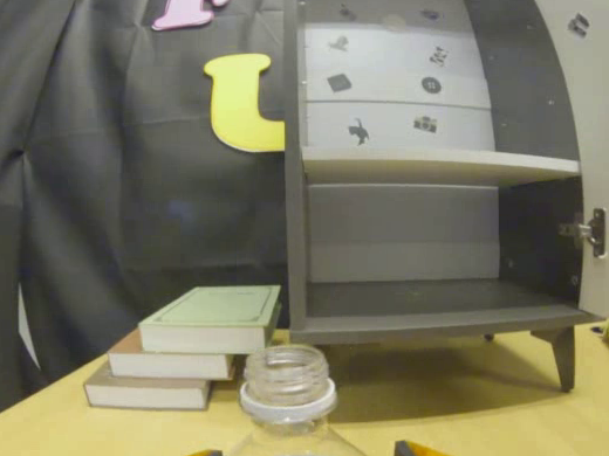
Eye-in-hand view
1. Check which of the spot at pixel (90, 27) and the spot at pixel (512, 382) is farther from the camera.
spot at pixel (90, 27)
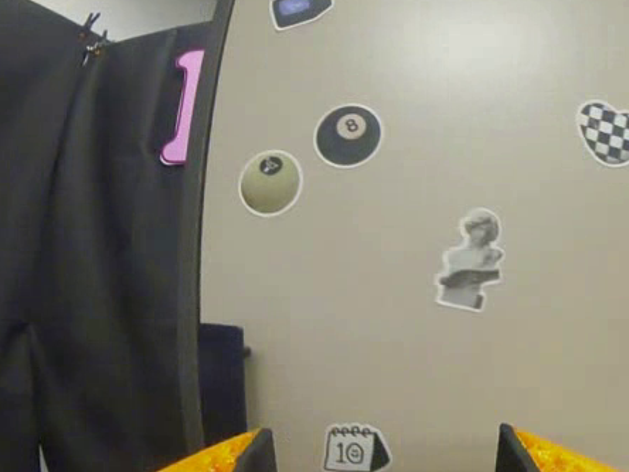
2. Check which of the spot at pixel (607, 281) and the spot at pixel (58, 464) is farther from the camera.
spot at pixel (58, 464)
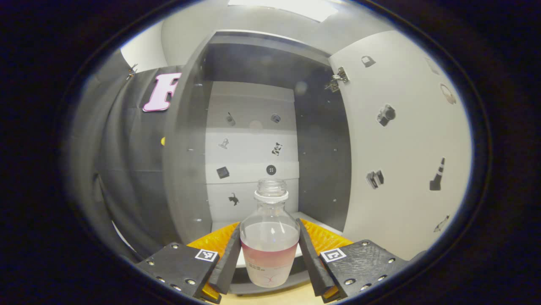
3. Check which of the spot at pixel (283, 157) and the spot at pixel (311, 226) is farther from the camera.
spot at pixel (283, 157)
